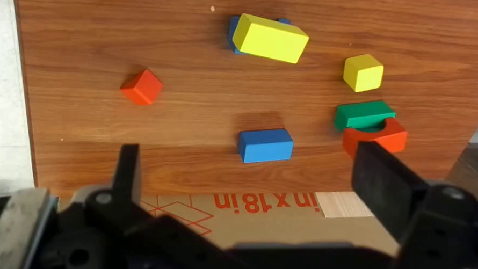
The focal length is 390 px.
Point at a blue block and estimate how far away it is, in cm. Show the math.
Location: (264, 145)
Edges: (238, 147), (293, 143)
Apparent span = √((293 − 238)² + (147 − 143)²) = 55 px
True span ≈ 6.9 cm
Depth = focal length × true span ÷ apparent span = 390 × 6.9 ÷ 55 = 48.9 cm
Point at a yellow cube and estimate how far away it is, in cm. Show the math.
Location: (266, 38)
Edges: (235, 31), (304, 46)
Apparent span = √((304 − 235)² + (46 − 31)²) = 71 px
True span ≈ 6.7 cm
Depth = focal length × true span ÷ apparent span = 390 × 6.7 ÷ 71 = 36.8 cm
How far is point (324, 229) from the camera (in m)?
0.55
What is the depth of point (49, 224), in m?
0.10
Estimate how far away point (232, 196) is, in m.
0.58
